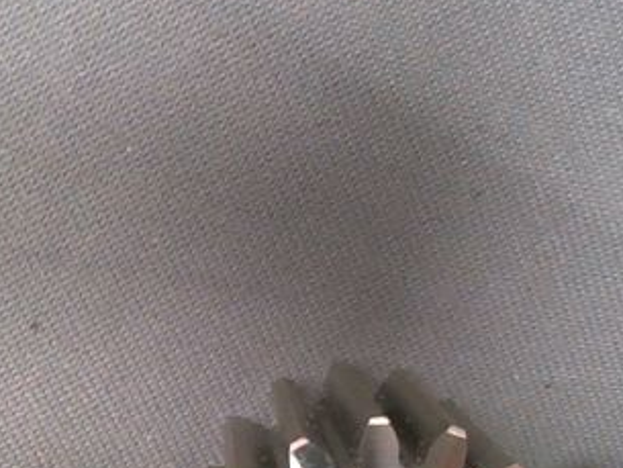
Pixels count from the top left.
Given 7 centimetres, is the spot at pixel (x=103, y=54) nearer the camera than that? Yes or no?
no
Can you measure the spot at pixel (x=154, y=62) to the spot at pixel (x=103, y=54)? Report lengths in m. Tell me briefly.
From the spot at pixel (x=154, y=62) to the spot at pixel (x=103, y=54) it is 0.006 metres.
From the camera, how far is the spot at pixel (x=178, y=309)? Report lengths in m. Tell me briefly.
The camera sees the spot at pixel (x=178, y=309) at a depth of 0.106 metres.
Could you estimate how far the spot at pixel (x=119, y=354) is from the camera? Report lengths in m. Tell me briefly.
The spot at pixel (x=119, y=354) is at a depth of 0.105 metres.
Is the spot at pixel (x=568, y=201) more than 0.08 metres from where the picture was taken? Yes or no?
yes
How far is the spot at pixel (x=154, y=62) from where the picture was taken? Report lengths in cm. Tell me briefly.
The range from the camera to the spot at pixel (x=154, y=62) is 10.3 centimetres.
